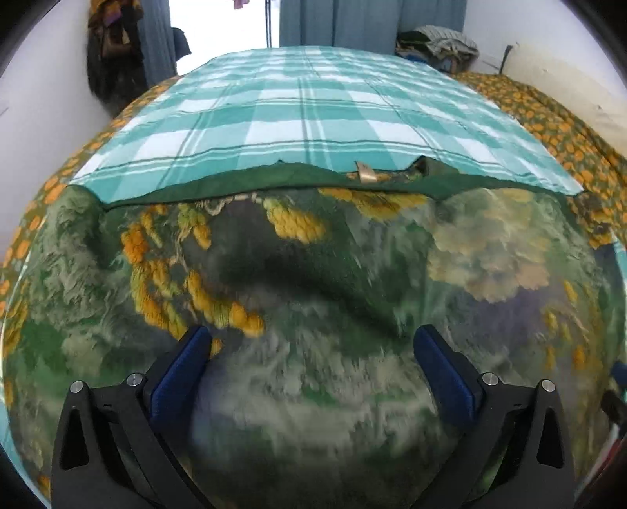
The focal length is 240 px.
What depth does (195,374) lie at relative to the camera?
0.293 feet

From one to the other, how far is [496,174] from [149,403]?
41.5 cm

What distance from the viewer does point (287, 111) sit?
309 millimetres

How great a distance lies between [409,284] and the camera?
12.6 centimetres

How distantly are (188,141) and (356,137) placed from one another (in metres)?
0.219

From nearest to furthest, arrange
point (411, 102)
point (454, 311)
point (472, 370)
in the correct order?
point (472, 370) → point (454, 311) → point (411, 102)

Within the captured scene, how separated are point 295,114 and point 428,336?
1.073ft

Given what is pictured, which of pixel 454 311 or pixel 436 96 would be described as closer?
pixel 454 311

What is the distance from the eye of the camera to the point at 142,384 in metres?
0.061

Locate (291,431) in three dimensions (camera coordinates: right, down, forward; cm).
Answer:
(-0.7, 7.2, 8.5)

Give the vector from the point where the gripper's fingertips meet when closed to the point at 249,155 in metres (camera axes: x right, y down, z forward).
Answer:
(-0.063, -0.149, 0.101)

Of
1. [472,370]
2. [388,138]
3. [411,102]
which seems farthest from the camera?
[411,102]

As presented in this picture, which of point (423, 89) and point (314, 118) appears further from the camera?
point (423, 89)

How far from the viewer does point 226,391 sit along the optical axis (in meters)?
0.094

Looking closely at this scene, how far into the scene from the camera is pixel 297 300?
0.124 m

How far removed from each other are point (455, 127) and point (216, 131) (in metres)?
0.413

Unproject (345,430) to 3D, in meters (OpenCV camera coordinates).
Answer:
(0.016, 0.072, 0.085)

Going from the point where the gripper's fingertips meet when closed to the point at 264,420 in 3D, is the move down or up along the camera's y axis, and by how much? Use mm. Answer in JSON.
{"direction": "down", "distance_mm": 33}

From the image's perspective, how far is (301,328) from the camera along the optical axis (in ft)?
0.380

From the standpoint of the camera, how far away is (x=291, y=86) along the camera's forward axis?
0.401 metres

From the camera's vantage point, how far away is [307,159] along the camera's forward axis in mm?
225

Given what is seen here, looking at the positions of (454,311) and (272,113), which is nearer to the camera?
(454,311)

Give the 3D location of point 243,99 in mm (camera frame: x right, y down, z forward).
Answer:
(-119, -298, 354)

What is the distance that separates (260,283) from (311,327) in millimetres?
36

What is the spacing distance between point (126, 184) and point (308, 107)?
0.280 metres

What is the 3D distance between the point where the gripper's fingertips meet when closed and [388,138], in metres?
0.256

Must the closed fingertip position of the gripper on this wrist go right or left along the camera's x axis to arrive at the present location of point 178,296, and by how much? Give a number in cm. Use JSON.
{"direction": "left", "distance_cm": 7.3}
